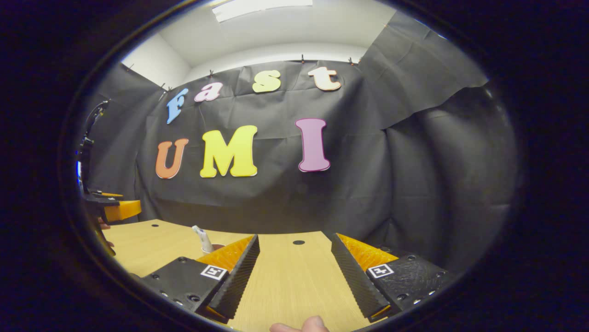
Work out how far pixel column 367, row 191 is from pixel column 321, row 245. (in m) Number only. -> 0.382
How far into the scene is pixel column 321, row 245, counting from the camera? (in m) Number only. -> 0.565
How far back from the lens is pixel column 336, row 90? (in m) Number only. -> 0.786
In this picture, how far from the camera is pixel column 367, row 191? (in m) Number only. -> 0.690
What distance separates pixel column 267, row 122 from the camera? (in m) Number only. -> 0.809
I'm wondering how far pixel column 267, row 122 is from pixel column 219, row 168. (in m) Number only. -> 0.411
Depth to pixel column 245, row 234, please. (in m) Number only. -> 0.719
